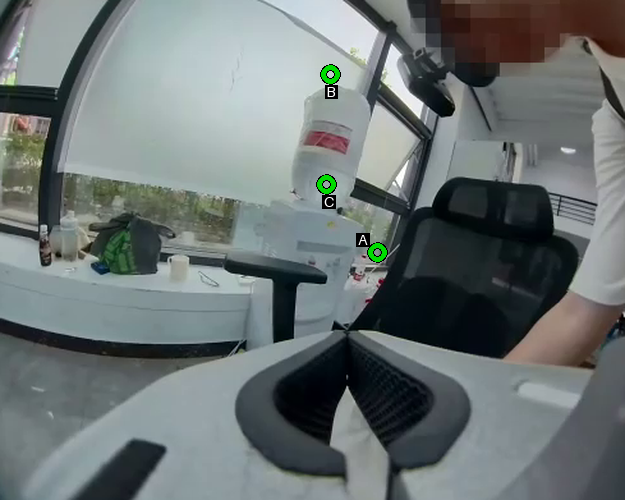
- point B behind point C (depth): 13.8 in
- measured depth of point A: 77.2 in
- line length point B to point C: 40.0 in
